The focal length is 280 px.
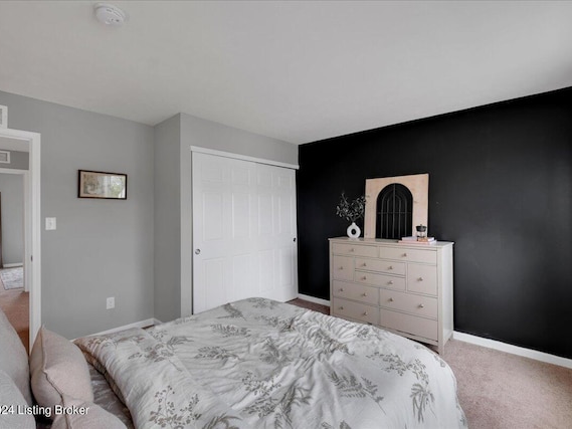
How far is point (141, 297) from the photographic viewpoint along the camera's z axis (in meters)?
3.36

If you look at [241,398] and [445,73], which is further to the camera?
[445,73]

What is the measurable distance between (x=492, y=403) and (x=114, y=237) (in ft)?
12.2

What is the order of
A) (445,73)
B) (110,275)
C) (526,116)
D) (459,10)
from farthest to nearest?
(110,275) → (526,116) → (445,73) → (459,10)

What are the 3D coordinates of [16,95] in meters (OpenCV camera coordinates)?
(-2.39, -1.06, 2.63)

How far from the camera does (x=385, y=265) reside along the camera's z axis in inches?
116

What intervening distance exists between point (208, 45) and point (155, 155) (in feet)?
6.47

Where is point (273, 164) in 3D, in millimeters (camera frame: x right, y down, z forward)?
(-162, -715, 4031)

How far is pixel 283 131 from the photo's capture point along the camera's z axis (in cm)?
370

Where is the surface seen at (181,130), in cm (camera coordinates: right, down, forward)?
(-109, -89, 303)

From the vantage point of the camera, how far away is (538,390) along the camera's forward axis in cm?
204

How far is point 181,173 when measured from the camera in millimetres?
3040

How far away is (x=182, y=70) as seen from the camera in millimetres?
2173

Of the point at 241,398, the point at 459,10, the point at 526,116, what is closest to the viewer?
the point at 241,398

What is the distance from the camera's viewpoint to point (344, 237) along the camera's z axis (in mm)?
3706

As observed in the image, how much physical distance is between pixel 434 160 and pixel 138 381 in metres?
3.21

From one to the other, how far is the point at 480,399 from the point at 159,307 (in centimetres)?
317

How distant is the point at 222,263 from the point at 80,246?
1423mm

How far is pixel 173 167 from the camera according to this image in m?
3.14

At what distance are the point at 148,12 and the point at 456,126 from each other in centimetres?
290

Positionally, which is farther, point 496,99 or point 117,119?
point 117,119

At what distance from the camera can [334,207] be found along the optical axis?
13.1 feet

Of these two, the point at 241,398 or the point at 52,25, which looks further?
the point at 52,25
